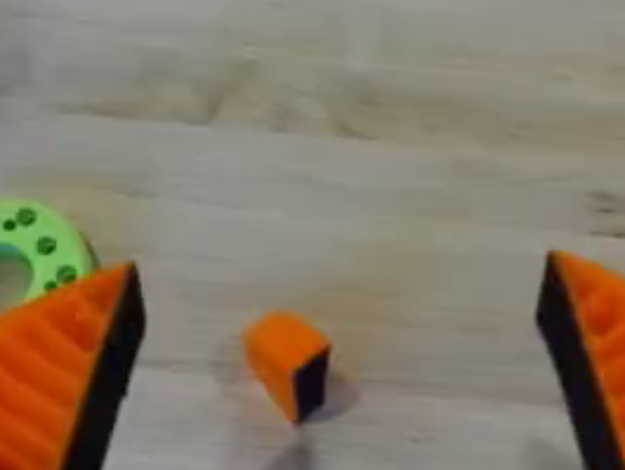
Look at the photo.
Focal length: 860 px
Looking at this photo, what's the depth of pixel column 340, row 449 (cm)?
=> 39.6 centimetres
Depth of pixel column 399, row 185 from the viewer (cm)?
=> 45.4 centimetres
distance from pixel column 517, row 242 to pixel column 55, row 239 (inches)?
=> 9.0 inches
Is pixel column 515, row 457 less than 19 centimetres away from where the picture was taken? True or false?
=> false
